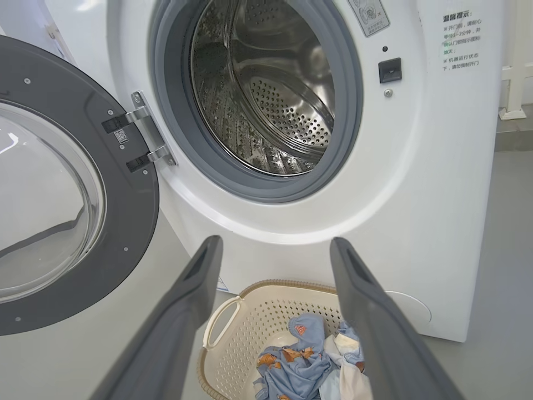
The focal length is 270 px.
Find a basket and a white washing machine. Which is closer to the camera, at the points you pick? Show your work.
Basket: at (275, 300), depth ≈ 54.4 cm
White washing machine: at (321, 100), depth ≈ 65.6 cm
Compare the depths: 54.4 < 65.6
Closer: basket
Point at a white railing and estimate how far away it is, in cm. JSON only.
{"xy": [521, 70], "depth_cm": 81.5}
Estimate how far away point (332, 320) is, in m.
0.496
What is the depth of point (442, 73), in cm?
24.3
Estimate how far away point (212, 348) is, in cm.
45.2
